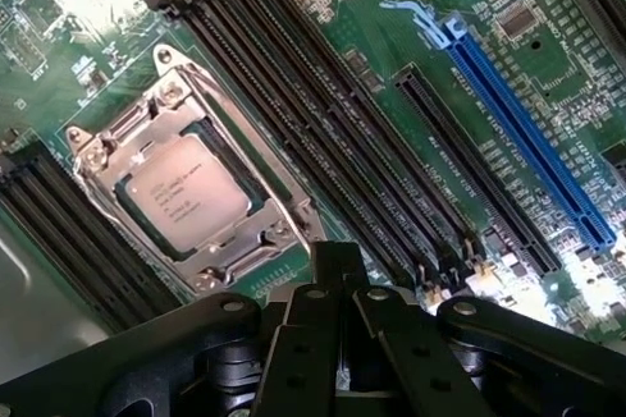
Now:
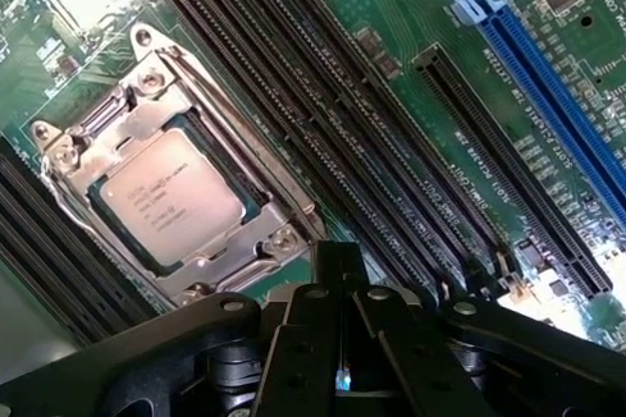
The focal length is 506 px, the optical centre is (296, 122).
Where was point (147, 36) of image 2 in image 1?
[168, 55]
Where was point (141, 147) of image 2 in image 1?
[161, 150]
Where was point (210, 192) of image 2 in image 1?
[221, 188]
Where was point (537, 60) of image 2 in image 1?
[493, 79]
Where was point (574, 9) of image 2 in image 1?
[525, 35]
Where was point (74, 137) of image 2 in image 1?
[104, 141]
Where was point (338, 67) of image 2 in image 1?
[330, 82]
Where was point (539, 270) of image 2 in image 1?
[501, 254]
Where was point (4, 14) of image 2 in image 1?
[44, 35]
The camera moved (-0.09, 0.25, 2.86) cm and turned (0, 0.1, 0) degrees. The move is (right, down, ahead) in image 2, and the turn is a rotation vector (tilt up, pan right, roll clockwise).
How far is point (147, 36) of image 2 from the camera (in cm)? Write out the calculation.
In image 1: (168, 55)
Lens distortion: small
Without the rotation = (168, 55) rotated by (0, -0.1, 0) degrees = (167, 55)
Parallax in x = 167 - 147 = 20 px
Pixels from centre = 167 - 296 = -129 px
Depth = (focal length * move right - pixels from centre * move ahead) / parallax = (506 * (-0.09) - (-129) * 2.86) / 20 = (-45.54 - (-368.94)) / 20 = 323.4 / 20 = 16.2 cm
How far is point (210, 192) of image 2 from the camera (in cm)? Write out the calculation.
In image 1: (221, 188)
Lens distortion: small
Without the rotation = (221, 188) rotated by (0, -0.1, 0) degrees = (220, 188)
Parallax in x = 220 - 210 = 10 px
Pixels from centre = 220 - 296 = -76 px
Depth = (focal length * move right - pixels from centre * move ahead) / parallax = (506 * (-0.09) - (-76) * 2.86) / 10 = (-45.54 - (-217.36)) / 10 = 171.82 / 10 = 17.2 cm
